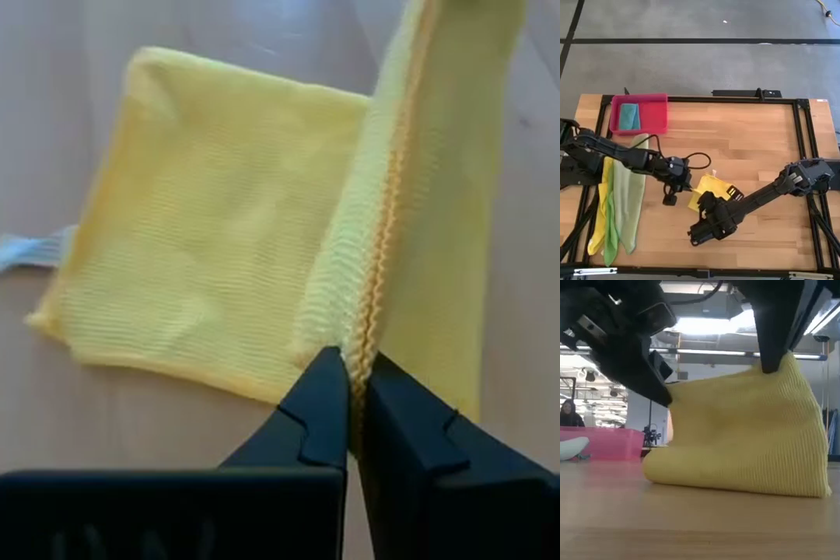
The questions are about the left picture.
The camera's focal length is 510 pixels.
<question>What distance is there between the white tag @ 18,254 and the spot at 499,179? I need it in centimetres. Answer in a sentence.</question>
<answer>My estimate is 21.1cm.</answer>
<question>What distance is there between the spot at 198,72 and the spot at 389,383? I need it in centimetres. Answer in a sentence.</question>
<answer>My estimate is 19.7cm.</answer>
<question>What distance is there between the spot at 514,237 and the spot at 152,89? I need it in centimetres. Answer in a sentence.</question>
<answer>My estimate is 17.4cm.</answer>
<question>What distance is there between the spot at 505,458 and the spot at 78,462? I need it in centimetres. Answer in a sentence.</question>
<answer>My estimate is 15.4cm.</answer>
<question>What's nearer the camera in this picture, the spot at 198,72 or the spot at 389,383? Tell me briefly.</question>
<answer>Closer: the spot at 389,383</answer>
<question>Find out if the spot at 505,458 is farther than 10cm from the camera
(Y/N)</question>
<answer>N</answer>
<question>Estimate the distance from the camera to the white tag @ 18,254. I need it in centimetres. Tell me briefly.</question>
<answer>20.6cm from the camera.</answer>
